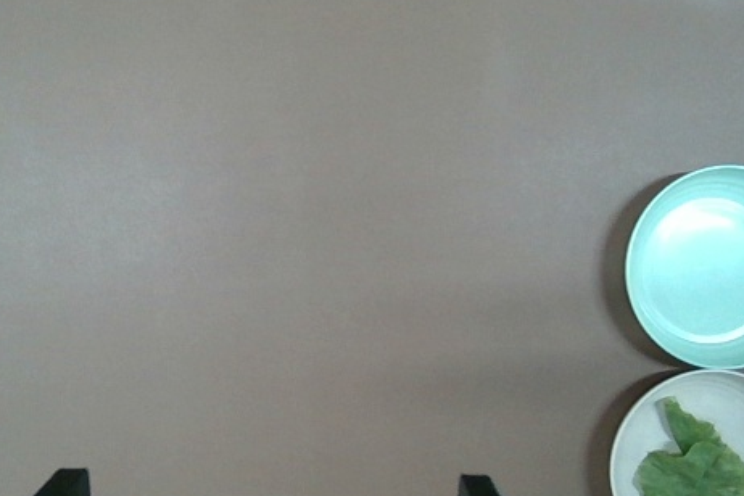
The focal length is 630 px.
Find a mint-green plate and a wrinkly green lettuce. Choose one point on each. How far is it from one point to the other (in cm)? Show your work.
Mint-green plate: at (725, 250), depth: about 61.5 cm
Wrinkly green lettuce: at (693, 488), depth: about 60.8 cm
Difference in the image plane: about 23.7 cm
Depth difference = 61.5 - 60.8 = 0.7 cm
Straight-line distance = sqrt(difference in the image plane^2 + depth difference^2) = sqrt(23.7^2 + 0.7^2) = 23.7 cm
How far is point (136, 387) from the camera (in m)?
0.613
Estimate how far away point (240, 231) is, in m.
0.611
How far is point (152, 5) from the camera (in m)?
0.601
